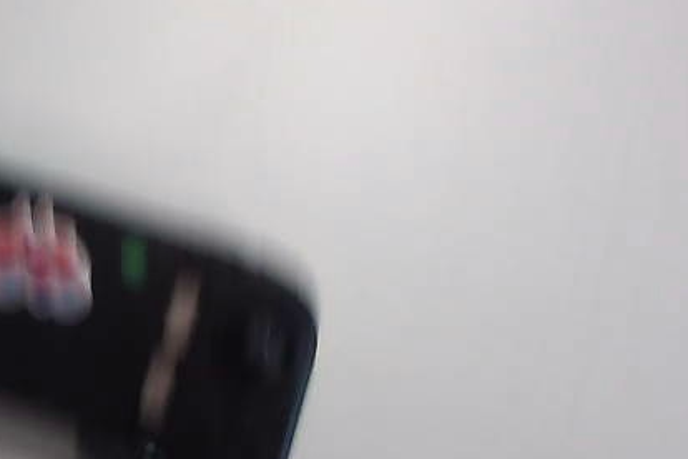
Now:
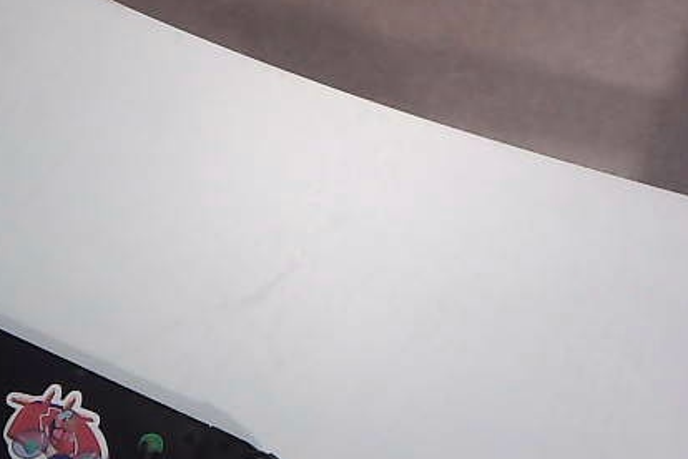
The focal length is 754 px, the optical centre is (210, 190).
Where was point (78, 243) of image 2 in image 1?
[34, 57]
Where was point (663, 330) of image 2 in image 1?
[684, 81]
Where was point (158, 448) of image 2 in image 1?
[143, 261]
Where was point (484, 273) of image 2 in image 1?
[486, 40]
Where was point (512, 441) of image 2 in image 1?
[518, 215]
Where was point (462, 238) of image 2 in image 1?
[461, 4]
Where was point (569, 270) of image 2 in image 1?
[580, 26]
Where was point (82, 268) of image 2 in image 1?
[42, 84]
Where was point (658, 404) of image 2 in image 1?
[677, 161]
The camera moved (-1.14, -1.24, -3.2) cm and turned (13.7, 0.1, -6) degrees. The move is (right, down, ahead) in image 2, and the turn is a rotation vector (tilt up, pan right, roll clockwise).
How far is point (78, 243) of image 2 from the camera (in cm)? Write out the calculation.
In image 1: (34, 57)
Lens distortion: small
With the camera's turn undone = (34, 57) rotated by (-13.7, -0.1, 6) degrees = (41, 221)
Parallax in x = 41 - 78 = -37 px
Pixels from centre = 41 - 210 = -169 px
Depth = (focal length · move right - pixels from centre · move ahead) / parallax = (754 · (-1.14) - (-169) · (-3.2)) / (-37) = (-859.56 - 540.8) / (-37) = -1400.36 / (-37) = 37.8 cm
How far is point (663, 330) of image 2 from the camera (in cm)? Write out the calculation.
In image 1: (684, 81)
Lens distortion: small
With the camera's turn undone = (684, 81) rotated by (-13.7, -0.1, 6) degrees = (682, 312)
Parallax in x = 682 - 663 = 19 px
Pixels from centre = 682 - 210 = 472 px
Depth = (focal length · move right - pixels from centre · move ahead) / parallax = (754 · (-1.14) - 472 · (-3.2)) / 19 = (-859.56 - (-1510.4)) / 19 = 650.84 / 19 = 34.3 cm
